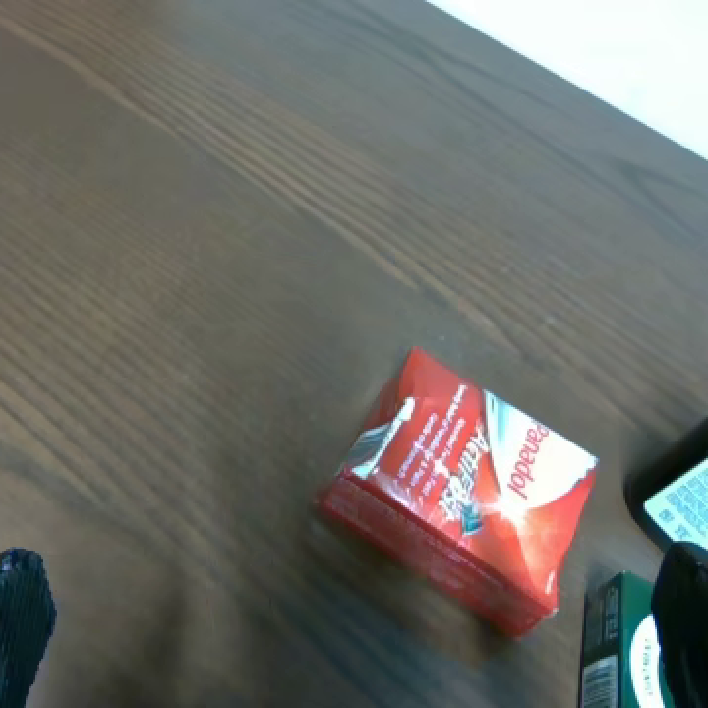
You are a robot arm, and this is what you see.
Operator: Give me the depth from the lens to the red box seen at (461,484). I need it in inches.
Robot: The depth is 8.6 inches.
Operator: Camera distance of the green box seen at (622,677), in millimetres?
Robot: 203 millimetres or so.
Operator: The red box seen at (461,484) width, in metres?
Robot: Probably around 0.080 metres.
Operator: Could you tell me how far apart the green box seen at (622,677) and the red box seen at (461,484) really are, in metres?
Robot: approx 0.078 metres
